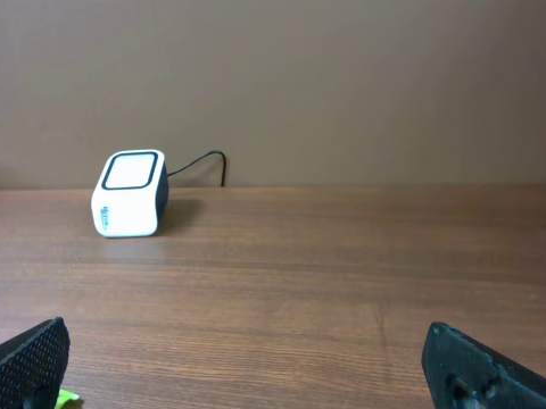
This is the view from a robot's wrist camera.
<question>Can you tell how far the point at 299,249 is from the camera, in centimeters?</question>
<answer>Approximately 45.6 centimeters.</answer>
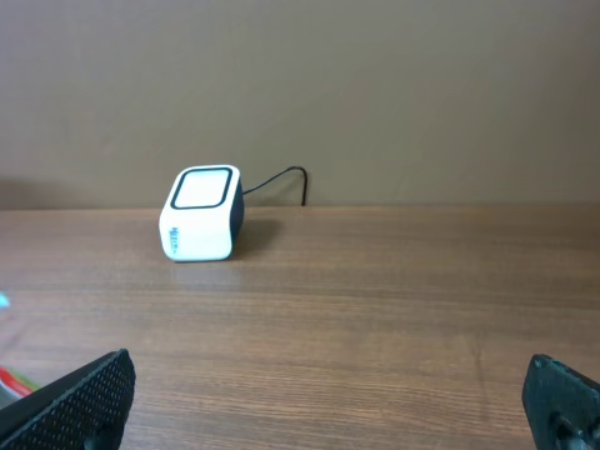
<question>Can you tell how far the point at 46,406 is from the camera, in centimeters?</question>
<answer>Approximately 7.0 centimeters.</answer>
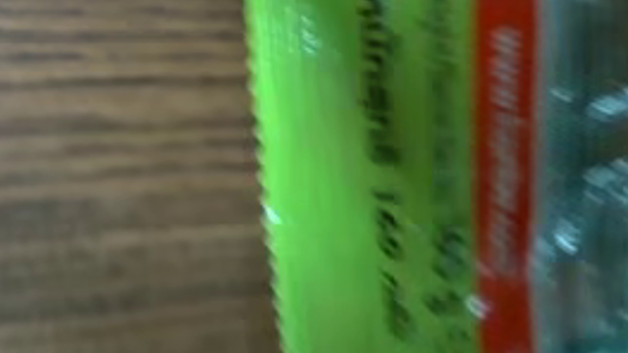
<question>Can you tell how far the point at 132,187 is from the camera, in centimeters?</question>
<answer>Approximately 10.2 centimeters.</answer>
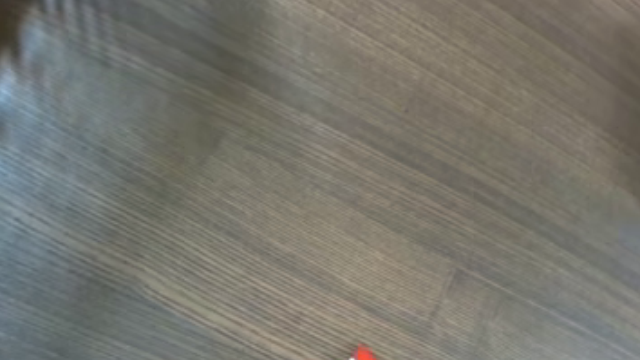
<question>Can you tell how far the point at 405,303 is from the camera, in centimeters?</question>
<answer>Approximately 34.9 centimeters.</answer>
